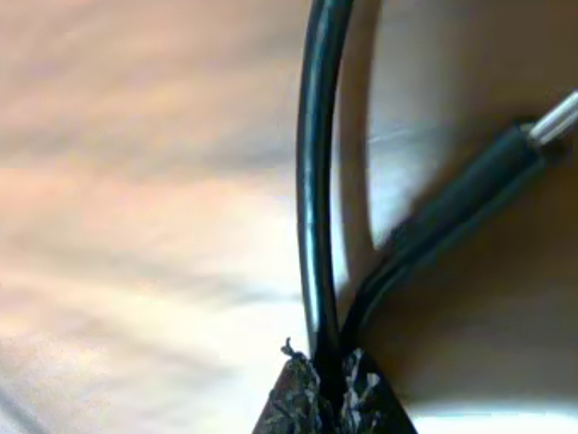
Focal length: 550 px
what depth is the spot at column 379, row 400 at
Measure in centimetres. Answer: 7.4 centimetres
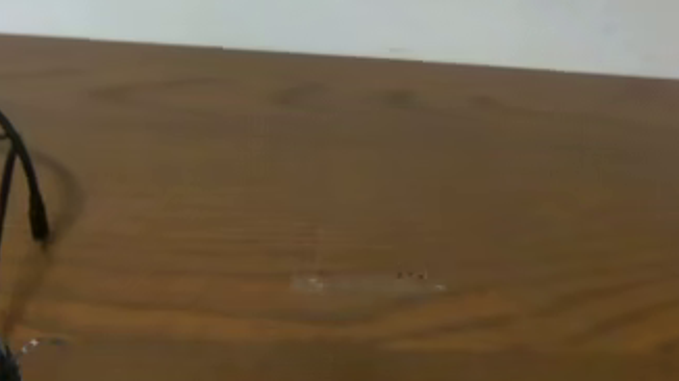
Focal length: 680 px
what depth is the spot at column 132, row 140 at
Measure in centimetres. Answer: 46.6 centimetres
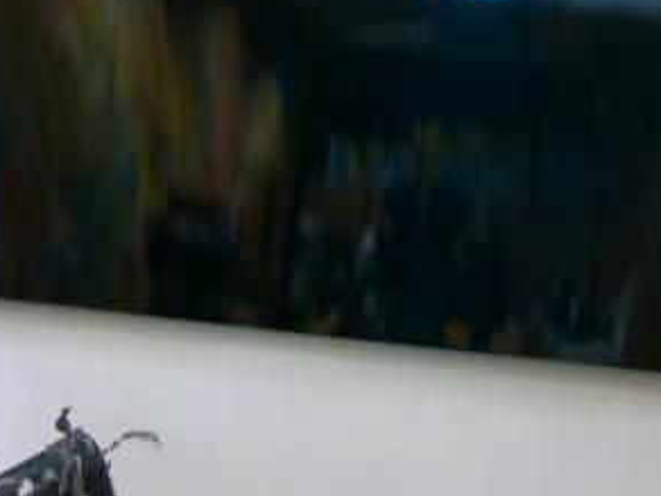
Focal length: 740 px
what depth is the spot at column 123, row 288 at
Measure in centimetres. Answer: 87.6 centimetres
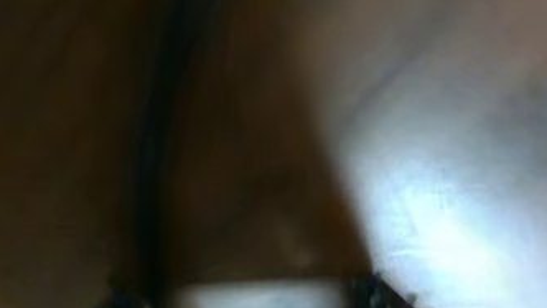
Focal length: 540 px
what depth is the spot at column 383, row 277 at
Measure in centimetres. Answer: 9.9 centimetres
